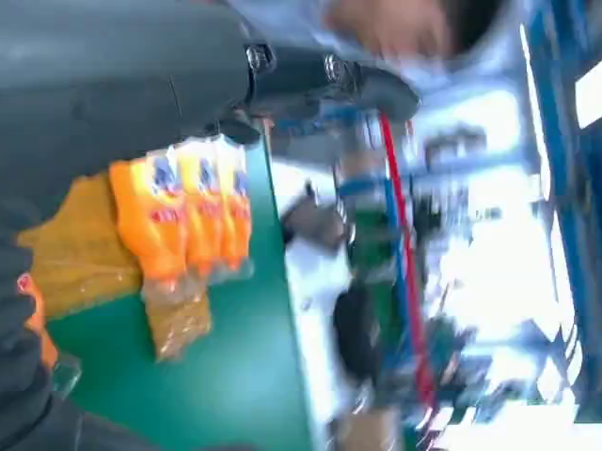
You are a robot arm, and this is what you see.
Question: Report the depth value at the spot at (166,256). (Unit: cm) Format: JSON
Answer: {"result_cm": 48.5}

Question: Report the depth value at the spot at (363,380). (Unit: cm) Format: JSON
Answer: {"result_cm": 108.1}

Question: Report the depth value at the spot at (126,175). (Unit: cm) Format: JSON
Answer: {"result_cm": 45.6}

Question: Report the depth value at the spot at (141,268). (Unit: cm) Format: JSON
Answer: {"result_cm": 48.6}

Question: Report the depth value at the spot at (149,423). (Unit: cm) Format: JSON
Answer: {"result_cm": 46.4}

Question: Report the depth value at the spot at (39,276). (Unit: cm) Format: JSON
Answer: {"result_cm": 36.5}

